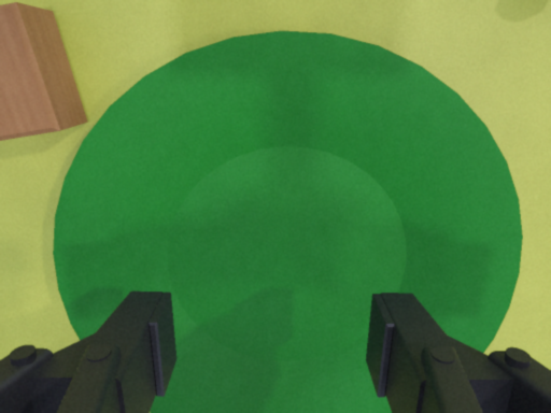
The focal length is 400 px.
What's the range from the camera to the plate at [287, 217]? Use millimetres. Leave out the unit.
139
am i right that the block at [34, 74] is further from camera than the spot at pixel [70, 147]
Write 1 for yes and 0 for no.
0
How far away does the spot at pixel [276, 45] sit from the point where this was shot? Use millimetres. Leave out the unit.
109
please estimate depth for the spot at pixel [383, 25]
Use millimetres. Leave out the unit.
122
